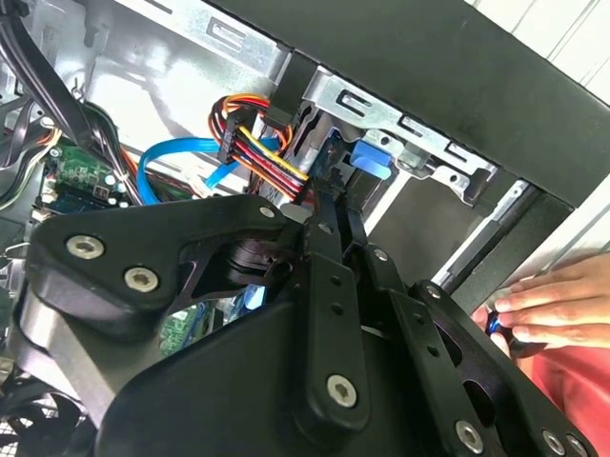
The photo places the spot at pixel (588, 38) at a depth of 0.287 meters.
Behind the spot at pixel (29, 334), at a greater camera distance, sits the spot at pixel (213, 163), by 0.246 meters.
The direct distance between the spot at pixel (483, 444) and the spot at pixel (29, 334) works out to 0.085 meters.
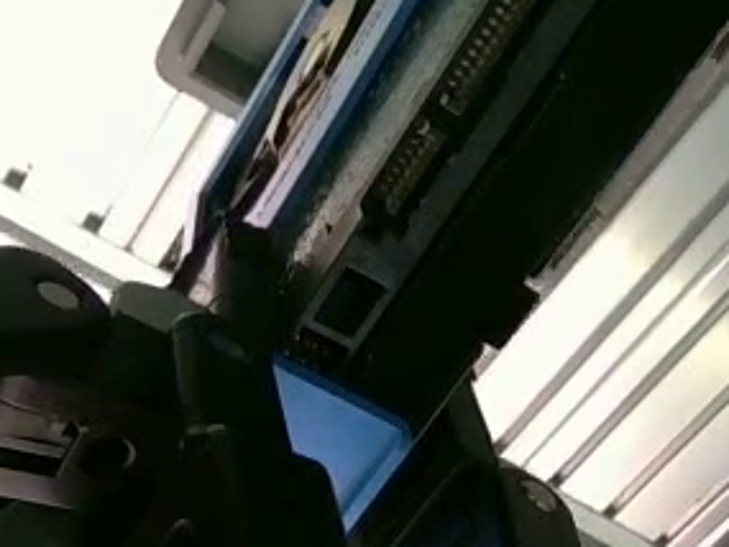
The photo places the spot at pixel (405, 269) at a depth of 0.126 meters.
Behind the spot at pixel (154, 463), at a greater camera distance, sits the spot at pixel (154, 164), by 0.349 meters.
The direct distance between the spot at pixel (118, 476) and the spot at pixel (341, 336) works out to 0.034 meters.
